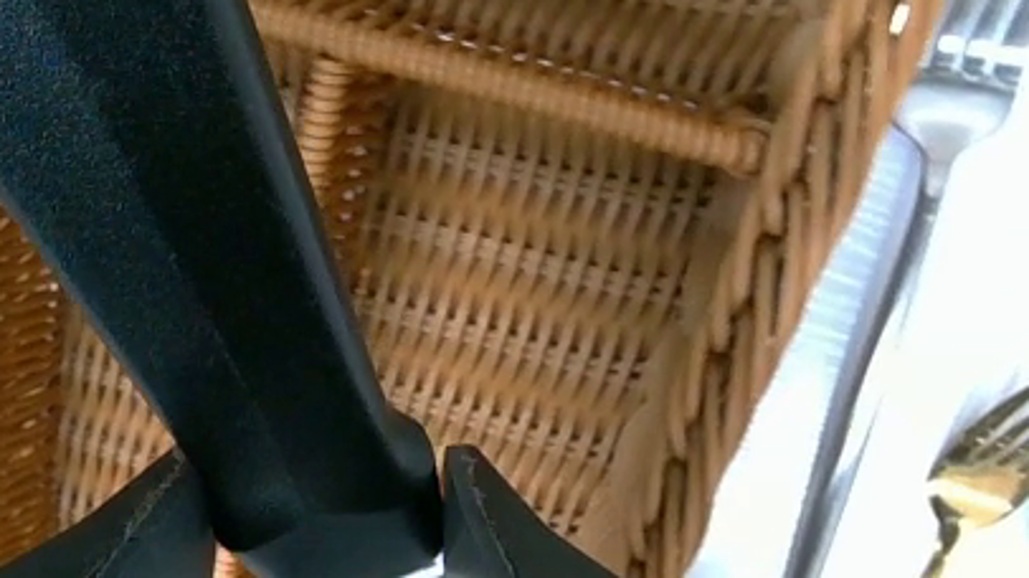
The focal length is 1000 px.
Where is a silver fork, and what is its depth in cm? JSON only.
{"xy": [956, 105], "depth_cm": 22.6}
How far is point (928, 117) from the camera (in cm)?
22.9
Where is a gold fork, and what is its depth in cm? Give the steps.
Location: (994, 465)
Endpoints: (959, 438), (1022, 504)
Size in the image = √((1022 − 959)² + (504 − 438)²) = 91 px
Actual size ≈ 2.4 cm
Distance from the camera = focal length × actual size ÷ size in the image = 1000 × 2.4 ÷ 91 = 26.4 cm
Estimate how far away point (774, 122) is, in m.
0.19
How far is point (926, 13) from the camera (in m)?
0.17
